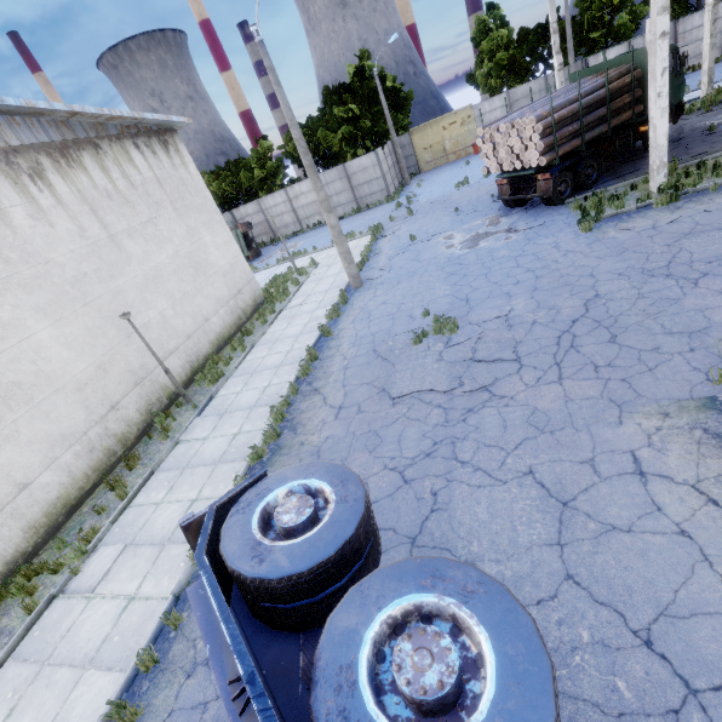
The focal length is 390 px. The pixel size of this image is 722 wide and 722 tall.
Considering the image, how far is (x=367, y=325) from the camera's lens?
12584 mm

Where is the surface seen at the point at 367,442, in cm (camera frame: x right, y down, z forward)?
(14, 164, 783)

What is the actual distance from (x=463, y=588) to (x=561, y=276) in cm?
1022

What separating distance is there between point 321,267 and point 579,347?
15.5m

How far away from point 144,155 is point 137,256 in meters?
4.14

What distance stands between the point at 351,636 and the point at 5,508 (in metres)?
9.93

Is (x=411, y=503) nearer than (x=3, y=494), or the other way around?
(x=411, y=503)

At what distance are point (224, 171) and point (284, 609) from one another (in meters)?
40.7

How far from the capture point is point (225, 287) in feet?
55.0

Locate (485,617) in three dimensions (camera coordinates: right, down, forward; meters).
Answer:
(0.70, 1.44, 2.18)

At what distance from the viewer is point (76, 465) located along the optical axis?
9922mm

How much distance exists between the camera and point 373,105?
110 ft

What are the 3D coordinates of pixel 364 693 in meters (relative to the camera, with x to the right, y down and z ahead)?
(0.02, 1.70, 1.99)

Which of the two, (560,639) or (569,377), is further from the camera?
(569,377)

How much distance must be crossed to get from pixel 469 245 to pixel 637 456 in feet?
38.0

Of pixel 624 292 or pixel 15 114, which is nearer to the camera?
pixel 624 292

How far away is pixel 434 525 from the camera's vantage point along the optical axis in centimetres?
576

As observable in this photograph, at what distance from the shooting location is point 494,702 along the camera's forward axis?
184 cm

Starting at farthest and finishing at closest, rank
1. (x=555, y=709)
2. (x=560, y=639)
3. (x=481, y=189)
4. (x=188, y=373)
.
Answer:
(x=481, y=189)
(x=188, y=373)
(x=560, y=639)
(x=555, y=709)

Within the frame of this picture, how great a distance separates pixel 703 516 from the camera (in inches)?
179

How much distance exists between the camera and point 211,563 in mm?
3238

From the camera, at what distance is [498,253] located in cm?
1355

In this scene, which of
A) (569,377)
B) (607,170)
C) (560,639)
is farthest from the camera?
(607,170)
